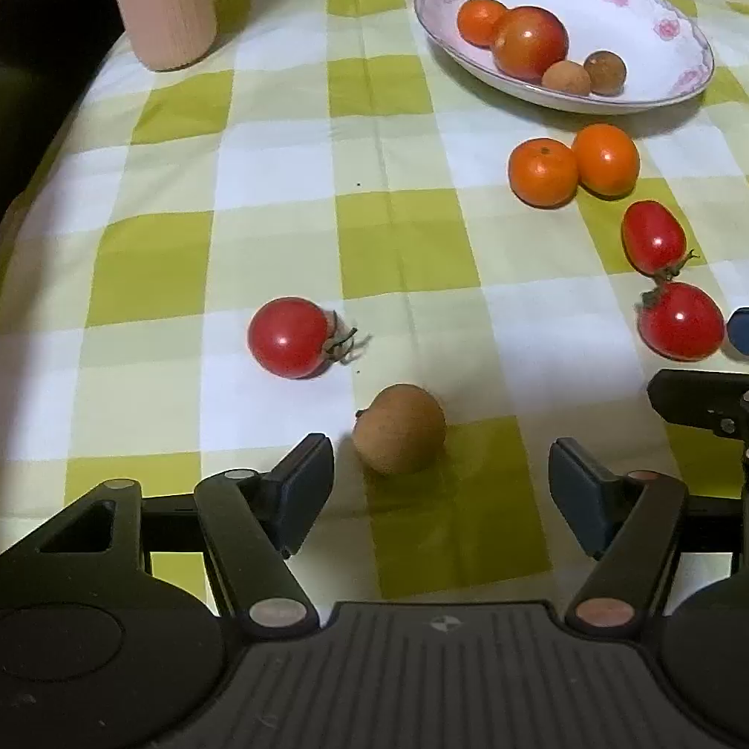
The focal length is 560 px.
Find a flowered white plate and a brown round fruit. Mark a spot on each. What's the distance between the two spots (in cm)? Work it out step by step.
Flowered white plate: at (666, 56), depth ≈ 31.1 cm
Brown round fruit: at (398, 434), depth ≈ 16.9 cm
Offset across the image ≈ 26.2 cm
Depth offset = 31.1 − 16.9 = 14.2 cm
Straight-line distance = √(offset across the image² + depth offset²) = √(26.2² + 14.2²) = 29.8 cm
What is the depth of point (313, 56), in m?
0.300
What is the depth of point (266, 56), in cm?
29.8
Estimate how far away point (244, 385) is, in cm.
19.3
